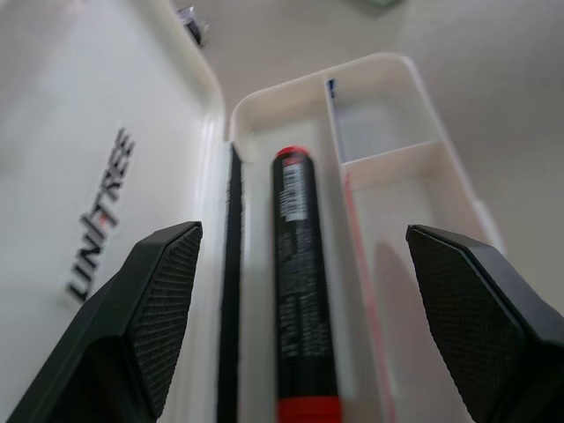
What depth does the camera see pixel (129, 199) at? Roughly is fine.
Answer:
Around 0.09 metres.
Give the depth of pixel (151, 334) relative to the camera. Roughly is fine.
Answer:
Roughly 0.06 metres.
For the log: distance between pixel (292, 315) and pixel (374, 333)? Roughly is fine.
Answer:
Around 0.02 metres.
